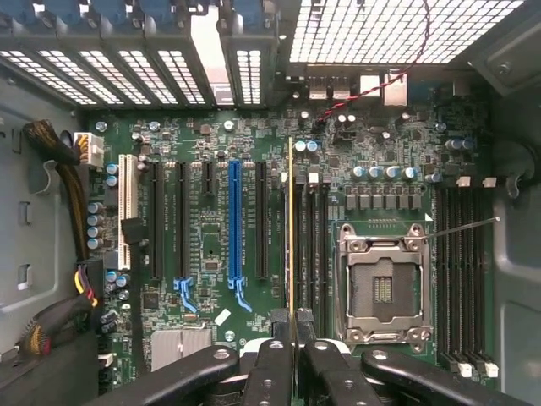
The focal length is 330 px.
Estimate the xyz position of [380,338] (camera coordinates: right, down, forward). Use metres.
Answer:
(0.087, 0.103, 0.258)

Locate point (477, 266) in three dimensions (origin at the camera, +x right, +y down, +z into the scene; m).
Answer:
(0.165, 0.047, 0.263)

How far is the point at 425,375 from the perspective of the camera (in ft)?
0.30

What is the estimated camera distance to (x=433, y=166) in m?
0.27

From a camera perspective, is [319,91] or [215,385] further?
[319,91]

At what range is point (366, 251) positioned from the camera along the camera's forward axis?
0.26 metres

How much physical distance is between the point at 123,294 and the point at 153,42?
0.19 metres

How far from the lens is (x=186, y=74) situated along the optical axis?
198 millimetres

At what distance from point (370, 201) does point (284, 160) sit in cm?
7.5

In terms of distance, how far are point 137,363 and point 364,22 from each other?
280 millimetres

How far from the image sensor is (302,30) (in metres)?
0.19

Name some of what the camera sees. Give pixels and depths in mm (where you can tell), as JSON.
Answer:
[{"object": "ram", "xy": [290, 229]}, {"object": "green motherboard", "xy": [212, 255], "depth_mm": 261}, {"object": "silver processor socket", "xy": [380, 283], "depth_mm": 261}]

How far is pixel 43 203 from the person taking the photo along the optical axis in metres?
0.22

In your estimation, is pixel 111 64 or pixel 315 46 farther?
pixel 315 46

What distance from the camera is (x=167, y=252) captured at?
260mm

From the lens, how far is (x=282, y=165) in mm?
264

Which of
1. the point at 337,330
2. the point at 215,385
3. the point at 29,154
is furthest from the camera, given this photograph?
the point at 337,330

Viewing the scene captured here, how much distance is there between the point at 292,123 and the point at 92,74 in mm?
142
